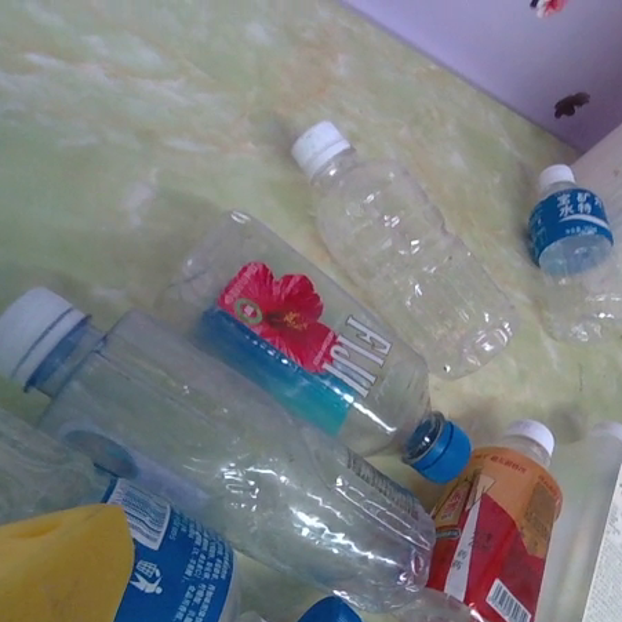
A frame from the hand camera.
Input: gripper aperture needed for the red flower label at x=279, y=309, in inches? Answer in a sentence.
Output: Measured across, the red flower label at x=279, y=309 comes to 2.0in.
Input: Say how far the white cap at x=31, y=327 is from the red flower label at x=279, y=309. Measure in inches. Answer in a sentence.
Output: The distance separating the white cap at x=31, y=327 and the red flower label at x=279, y=309 is roughly 3.6in.
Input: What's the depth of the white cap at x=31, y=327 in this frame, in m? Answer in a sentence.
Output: From where the picture was taken, the white cap at x=31, y=327 is about 0.176m away.
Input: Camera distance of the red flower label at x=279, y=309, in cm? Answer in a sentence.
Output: Along the camera's viewing axis, the red flower label at x=279, y=309 is 23.2cm out.
